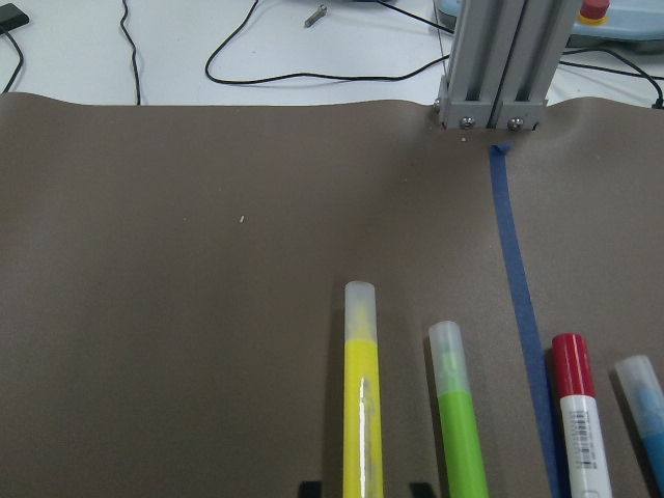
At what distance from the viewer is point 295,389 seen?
0.769ft

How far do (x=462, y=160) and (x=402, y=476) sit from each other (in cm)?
20.2

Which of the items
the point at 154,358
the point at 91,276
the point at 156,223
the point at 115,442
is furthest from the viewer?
the point at 156,223

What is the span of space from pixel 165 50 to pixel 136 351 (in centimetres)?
47.9

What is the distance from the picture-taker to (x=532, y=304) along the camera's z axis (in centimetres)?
25.8

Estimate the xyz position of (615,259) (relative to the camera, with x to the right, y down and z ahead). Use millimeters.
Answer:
(162, 5, 274)

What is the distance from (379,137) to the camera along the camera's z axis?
338 millimetres

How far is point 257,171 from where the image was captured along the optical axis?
1.056ft

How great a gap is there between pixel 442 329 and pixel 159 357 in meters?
0.14

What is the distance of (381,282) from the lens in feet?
0.88

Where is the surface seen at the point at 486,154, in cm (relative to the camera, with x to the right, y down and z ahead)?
(10.3, -6.5, 32.3)

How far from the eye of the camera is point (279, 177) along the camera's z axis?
318mm

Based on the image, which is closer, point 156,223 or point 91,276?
point 91,276

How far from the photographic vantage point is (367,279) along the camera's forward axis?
0.27m

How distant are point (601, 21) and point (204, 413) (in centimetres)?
59.5

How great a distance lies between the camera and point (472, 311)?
25.7 cm

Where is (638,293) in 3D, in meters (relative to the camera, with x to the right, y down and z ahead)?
(0.167, 0.023, 0.261)

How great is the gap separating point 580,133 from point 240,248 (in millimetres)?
247

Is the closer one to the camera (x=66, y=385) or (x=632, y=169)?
(x=66, y=385)

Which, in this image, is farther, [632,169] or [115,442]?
[632,169]

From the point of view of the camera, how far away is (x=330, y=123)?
0.35 meters

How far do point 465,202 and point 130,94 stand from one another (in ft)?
1.41

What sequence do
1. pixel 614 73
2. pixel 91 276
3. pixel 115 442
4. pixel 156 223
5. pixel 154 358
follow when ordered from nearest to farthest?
1. pixel 115 442
2. pixel 154 358
3. pixel 91 276
4. pixel 156 223
5. pixel 614 73
